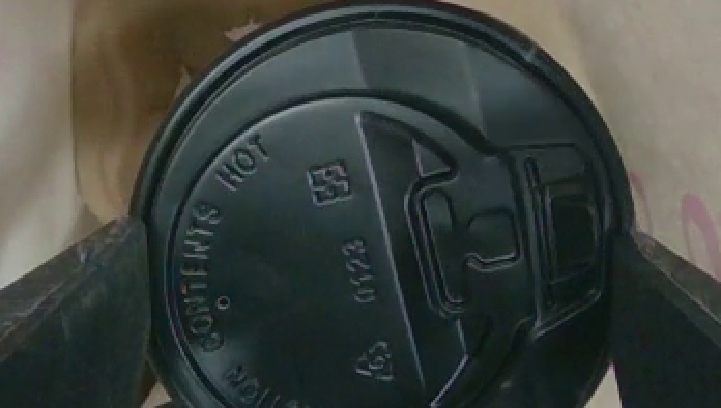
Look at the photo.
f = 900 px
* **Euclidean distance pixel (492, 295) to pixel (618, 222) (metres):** 0.023
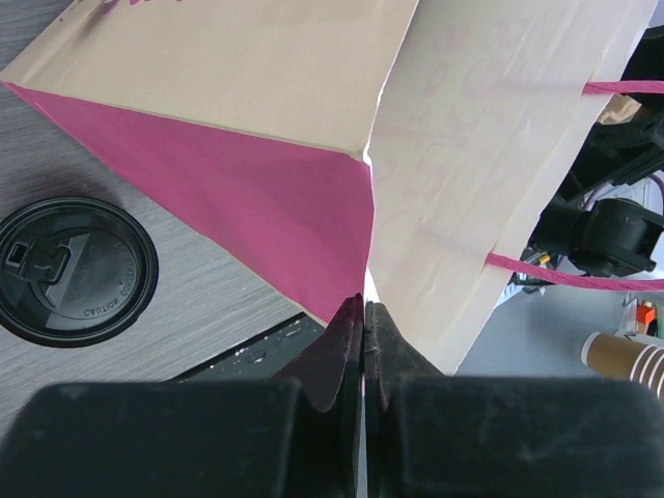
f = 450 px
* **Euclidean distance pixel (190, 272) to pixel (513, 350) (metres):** 0.476
